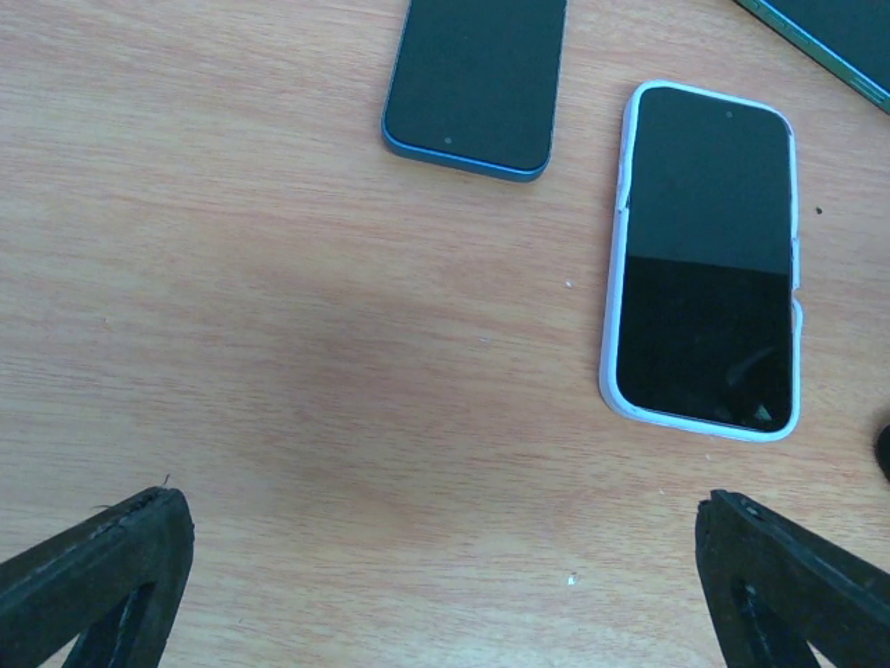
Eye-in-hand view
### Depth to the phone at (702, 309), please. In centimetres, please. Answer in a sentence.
The range from the camera to the phone at (702, 309) is 21.3 centimetres.

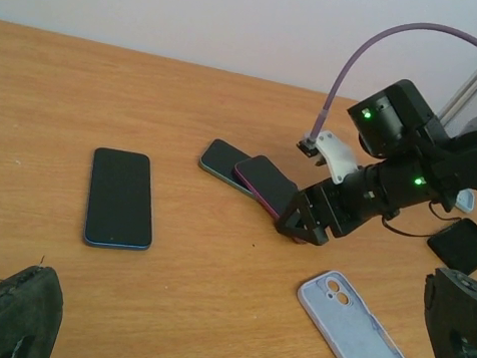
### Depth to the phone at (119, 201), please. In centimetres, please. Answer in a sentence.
The range from the camera to the phone at (119, 201) is 44.8 centimetres.

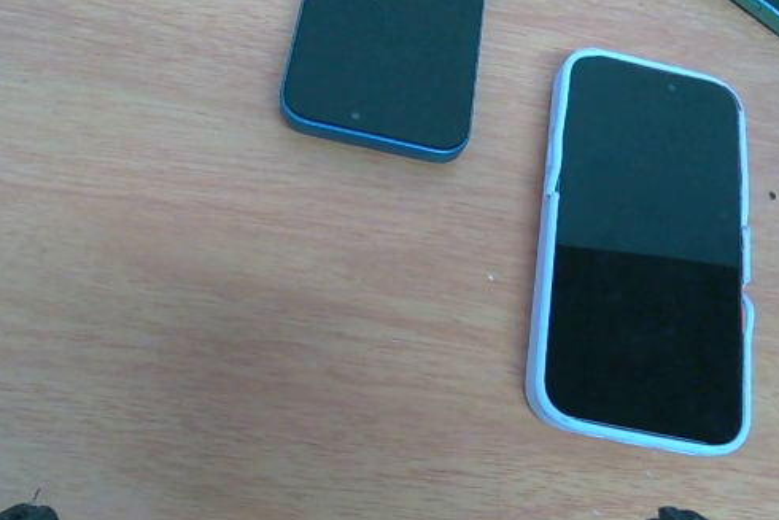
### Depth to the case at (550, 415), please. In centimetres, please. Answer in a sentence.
The range from the camera to the case at (550, 415) is 20.2 centimetres.

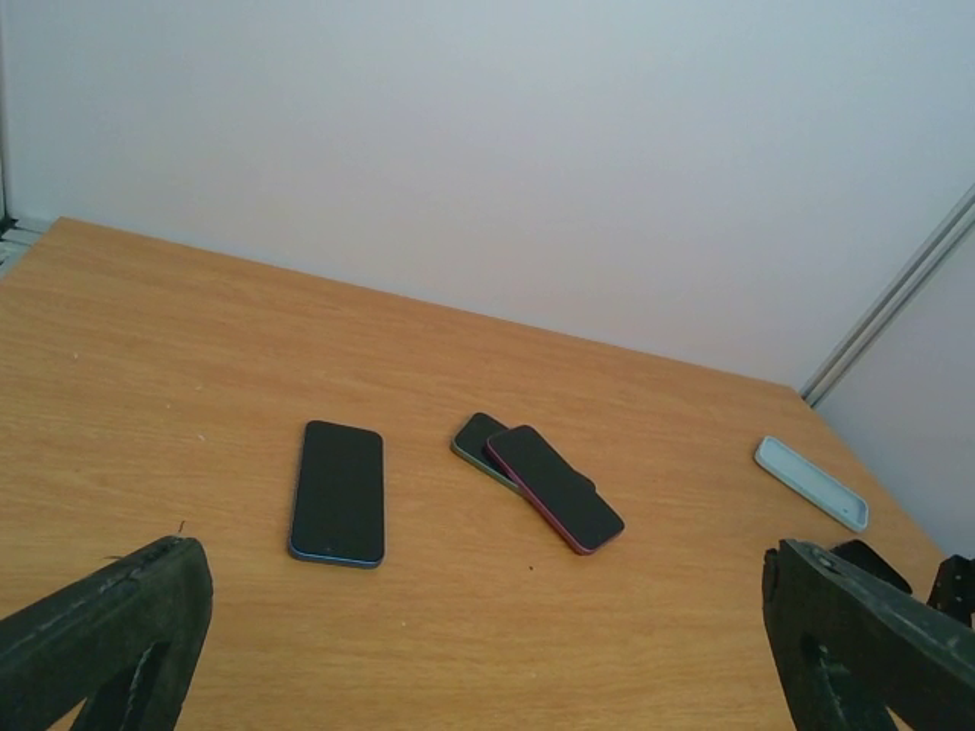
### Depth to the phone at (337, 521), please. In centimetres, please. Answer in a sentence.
The range from the camera to the phone at (337, 521) is 45.7 centimetres.

